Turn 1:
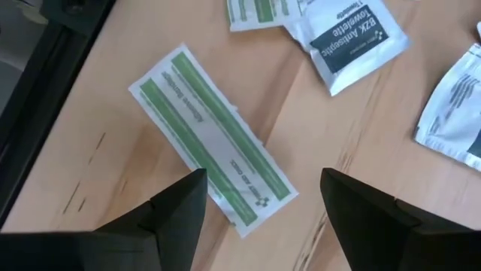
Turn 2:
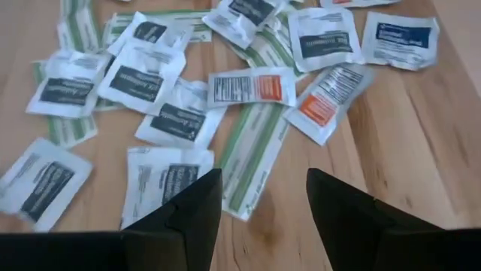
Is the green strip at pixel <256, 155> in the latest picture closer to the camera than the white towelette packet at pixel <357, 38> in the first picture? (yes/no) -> No.
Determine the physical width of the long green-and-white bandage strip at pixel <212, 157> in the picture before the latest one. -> 1.3 inches.
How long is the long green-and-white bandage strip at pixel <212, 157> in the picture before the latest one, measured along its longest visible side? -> 3.5 inches.
